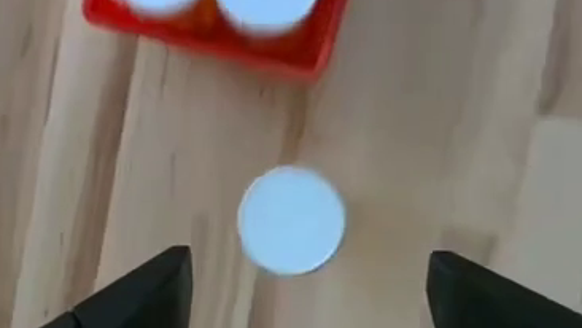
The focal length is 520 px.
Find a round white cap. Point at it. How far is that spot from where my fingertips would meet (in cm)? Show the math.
Where the fingertips would meet: pixel (318, 278), depth ≈ 11.0 cm
Round white cap: pixel (293, 207), depth ≈ 21.7 cm
Ahead = object depth - fingertip depth = 21.7 - 11.0 = 10.7 cm
Right of the fingertips ≈ -0.1 cm
Down from the fingertips ≈ -1.1 cm
Total distance = sqrt(ahead^2 + right^2 + down^2) = sqrt(10.7^2 + (-0.1)^2 + (-1.1)^2) = 10.8 cm
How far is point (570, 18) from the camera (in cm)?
27.4
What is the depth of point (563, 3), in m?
0.274
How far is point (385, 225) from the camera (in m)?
0.280
